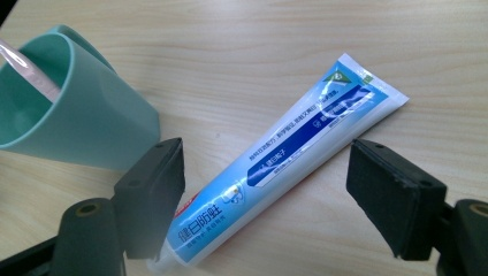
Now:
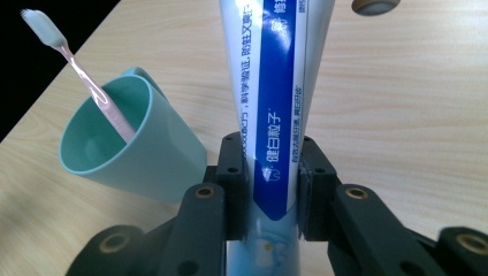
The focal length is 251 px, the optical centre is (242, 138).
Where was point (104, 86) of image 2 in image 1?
[22, 49]
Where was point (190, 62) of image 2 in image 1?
[134, 20]
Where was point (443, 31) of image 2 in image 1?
out of view
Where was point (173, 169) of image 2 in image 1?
[116, 134]
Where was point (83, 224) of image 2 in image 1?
[39, 203]
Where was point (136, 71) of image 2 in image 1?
[60, 29]
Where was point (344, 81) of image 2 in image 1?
[294, 26]
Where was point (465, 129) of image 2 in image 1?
[408, 65]
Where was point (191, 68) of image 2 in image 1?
[136, 26]
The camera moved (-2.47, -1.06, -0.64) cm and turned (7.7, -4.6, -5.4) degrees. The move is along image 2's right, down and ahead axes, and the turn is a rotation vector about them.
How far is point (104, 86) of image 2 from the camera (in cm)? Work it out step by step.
In image 1: (22, 49)
Lens distortion: small
Corrected for the turn = (22, 49) rotated by (-7.7, 4.6, 5.4) degrees = (70, 72)
Parallax in x = 70 - 104 = -34 px
Pixels from centre = 70 - 242 = -172 px
Depth = (focal length * move right - pixels from centre * move ahead) / parallax = (251 * (-2.47) - (-172) * (-0.64)) / (-34) = (-619.97 - 110.08) / (-34) = -730.05 / (-34) = 21.5 cm
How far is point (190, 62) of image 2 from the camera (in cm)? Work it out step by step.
In image 1: (134, 20)
Lens distortion: small
Corrected for the turn = (134, 20) rotated by (-7.7, 4.6, 5.4) degrees = (171, 54)
Parallax in x = 171 - 190 = -19 px
Pixels from centre = 171 - 242 = -71 px
Depth = (focal length * move right - pixels from centre * move ahead) / parallax = (251 * (-2.47) - (-71) * (-0.64)) / (-19) = (-619.97 - 45.44) / (-19) = -665.41 / (-19) = 35.0 cm
